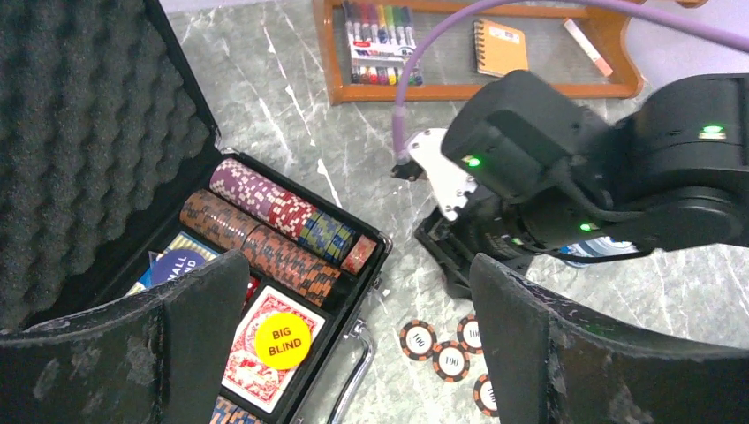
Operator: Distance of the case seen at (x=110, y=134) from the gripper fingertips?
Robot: Roughly 10.1 inches.
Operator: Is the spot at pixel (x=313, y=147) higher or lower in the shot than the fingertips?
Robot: Higher.
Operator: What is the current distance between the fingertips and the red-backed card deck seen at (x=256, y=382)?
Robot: Roughly 9.3 inches.
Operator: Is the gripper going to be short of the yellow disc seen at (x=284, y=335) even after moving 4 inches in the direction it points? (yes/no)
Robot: No.
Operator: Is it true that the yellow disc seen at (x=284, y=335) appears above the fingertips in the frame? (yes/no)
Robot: No.
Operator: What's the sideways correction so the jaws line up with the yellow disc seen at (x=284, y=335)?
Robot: Left 2.9 inches.
